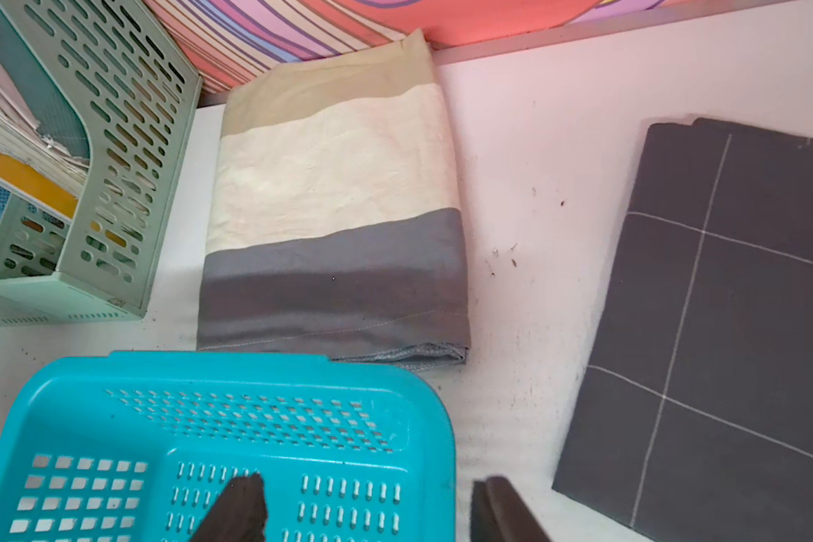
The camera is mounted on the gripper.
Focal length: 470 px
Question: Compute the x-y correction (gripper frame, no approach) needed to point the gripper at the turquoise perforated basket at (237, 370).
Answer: 78mm to the left, then 84mm down

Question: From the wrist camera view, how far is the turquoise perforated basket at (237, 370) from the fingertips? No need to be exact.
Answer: roughly 175mm

